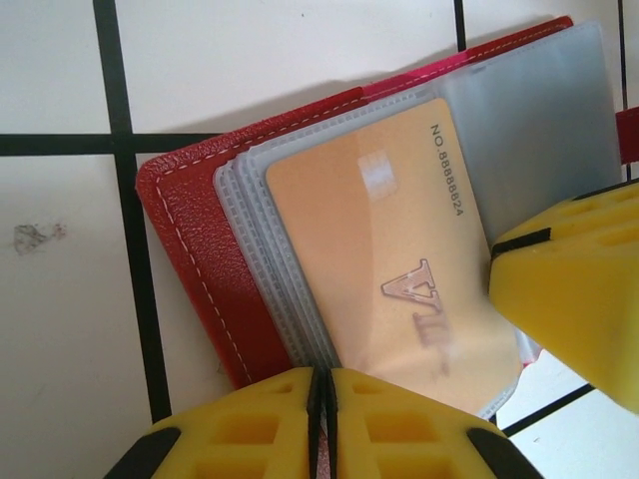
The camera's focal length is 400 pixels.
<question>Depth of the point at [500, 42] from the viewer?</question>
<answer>The depth is 12.4 centimetres.</answer>
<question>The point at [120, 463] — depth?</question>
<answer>Close to 5.4 centimetres.</answer>
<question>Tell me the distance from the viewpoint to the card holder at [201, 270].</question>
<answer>Estimated at 7.9 centimetres.</answer>
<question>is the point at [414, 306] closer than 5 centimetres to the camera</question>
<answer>no</answer>
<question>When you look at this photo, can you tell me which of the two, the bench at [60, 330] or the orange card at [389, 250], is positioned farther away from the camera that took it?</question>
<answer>Farther: the orange card</answer>
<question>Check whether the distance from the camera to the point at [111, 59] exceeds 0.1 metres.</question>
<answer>no</answer>
